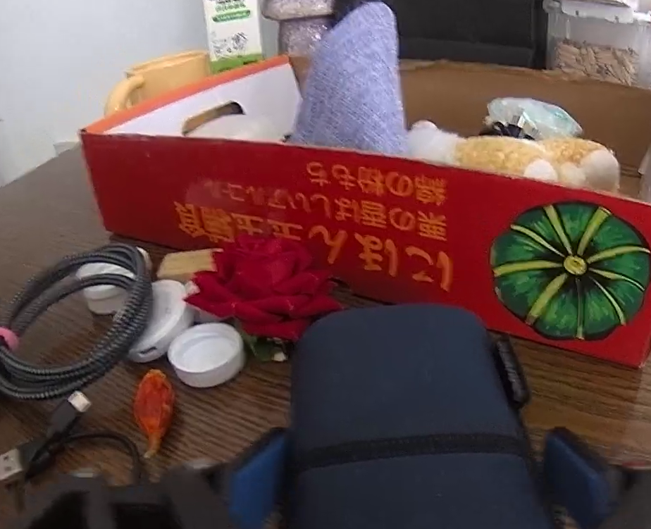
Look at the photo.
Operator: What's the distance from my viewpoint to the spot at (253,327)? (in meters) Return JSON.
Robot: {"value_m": 0.196}
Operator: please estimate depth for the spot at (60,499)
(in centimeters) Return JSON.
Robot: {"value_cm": 7.6}
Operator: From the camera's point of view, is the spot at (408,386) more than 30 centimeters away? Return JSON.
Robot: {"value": false}
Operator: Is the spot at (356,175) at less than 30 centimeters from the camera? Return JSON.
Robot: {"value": true}
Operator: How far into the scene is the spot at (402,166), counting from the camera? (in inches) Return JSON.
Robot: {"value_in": 7.3}
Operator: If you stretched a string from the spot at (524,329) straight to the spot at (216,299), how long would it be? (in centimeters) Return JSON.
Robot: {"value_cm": 12.2}
